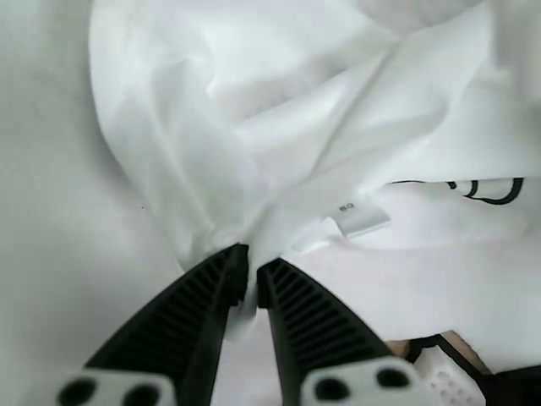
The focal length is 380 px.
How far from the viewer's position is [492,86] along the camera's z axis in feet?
0.518

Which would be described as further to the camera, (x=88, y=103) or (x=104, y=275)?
(x=104, y=275)

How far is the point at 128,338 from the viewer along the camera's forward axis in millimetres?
90

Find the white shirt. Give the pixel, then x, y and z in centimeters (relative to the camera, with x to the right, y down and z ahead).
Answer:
(280, 127), at (0.4, -3.1, 15.6)

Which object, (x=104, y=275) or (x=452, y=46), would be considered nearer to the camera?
(x=452, y=46)

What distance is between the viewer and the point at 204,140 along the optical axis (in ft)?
0.495

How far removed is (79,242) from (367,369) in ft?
0.538

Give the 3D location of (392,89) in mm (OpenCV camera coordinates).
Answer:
(48, -45, 151)

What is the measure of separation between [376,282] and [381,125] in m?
0.093

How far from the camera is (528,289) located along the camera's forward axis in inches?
8.44

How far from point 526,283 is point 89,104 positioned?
0.240 metres

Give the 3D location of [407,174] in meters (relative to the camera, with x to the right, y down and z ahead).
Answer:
(0.061, -0.013, 0.170)

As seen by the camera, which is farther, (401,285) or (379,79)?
(401,285)

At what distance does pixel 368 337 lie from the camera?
91 mm

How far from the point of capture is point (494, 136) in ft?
0.542

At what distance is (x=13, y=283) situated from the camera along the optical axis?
204 mm

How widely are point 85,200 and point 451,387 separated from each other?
0.758 feet

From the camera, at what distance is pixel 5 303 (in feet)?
0.687
